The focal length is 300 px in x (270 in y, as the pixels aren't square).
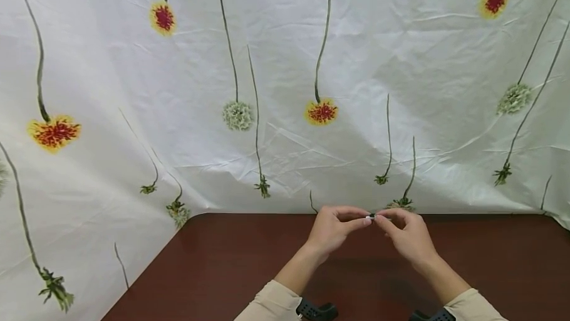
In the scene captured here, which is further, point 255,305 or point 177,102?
point 177,102

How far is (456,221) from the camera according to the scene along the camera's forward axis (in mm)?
822

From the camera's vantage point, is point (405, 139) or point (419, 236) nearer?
point (419, 236)

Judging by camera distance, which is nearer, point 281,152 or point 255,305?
point 255,305

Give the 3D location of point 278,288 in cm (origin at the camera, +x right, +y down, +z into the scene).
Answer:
(-1.0, 21.6, 44.9)

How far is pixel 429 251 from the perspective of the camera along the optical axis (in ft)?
1.470

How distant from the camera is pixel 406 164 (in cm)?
66.4

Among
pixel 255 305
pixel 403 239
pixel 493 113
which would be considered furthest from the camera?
pixel 493 113

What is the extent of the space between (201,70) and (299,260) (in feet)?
1.611

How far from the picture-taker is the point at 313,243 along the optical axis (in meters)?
0.488

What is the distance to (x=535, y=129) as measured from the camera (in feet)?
2.057

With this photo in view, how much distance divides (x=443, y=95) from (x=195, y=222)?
2.430ft

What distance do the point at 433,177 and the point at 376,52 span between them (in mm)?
339

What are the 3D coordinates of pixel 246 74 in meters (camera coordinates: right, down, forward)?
(-0.075, -0.195, 0.668)

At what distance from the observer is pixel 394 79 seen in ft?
1.987

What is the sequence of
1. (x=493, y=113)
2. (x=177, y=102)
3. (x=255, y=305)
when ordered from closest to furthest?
1. (x=255, y=305)
2. (x=493, y=113)
3. (x=177, y=102)

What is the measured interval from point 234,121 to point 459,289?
1.939 feet

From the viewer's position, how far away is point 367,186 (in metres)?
0.725

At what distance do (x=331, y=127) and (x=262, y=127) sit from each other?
0.165 metres

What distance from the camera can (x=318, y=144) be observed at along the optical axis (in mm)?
694

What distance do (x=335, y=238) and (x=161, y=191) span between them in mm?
476

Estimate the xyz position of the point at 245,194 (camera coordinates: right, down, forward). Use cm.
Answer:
(-10.3, 10.1, 83.1)

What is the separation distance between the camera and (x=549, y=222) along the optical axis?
2.309ft
